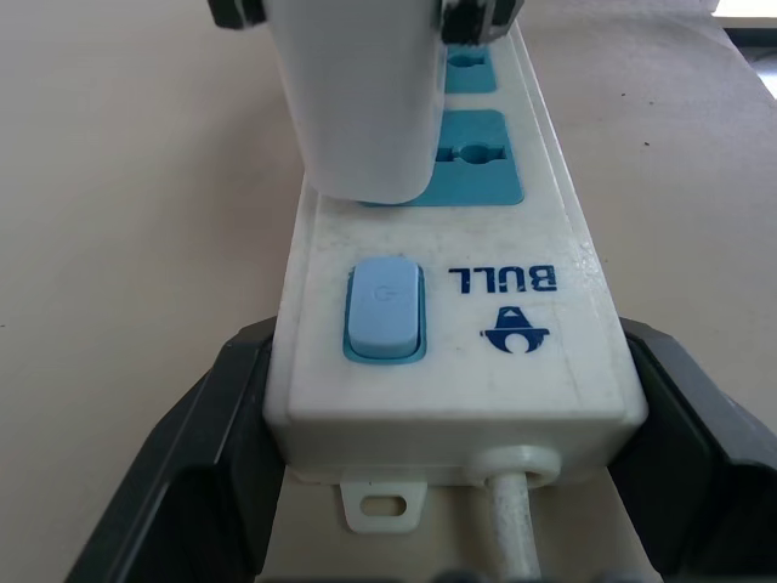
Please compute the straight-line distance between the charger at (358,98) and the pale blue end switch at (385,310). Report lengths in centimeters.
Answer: 3.2cm
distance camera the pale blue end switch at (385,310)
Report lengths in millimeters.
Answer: 76mm
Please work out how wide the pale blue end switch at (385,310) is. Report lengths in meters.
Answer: 0.011m
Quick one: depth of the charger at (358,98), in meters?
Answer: 0.070m
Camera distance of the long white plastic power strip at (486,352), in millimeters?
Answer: 75mm
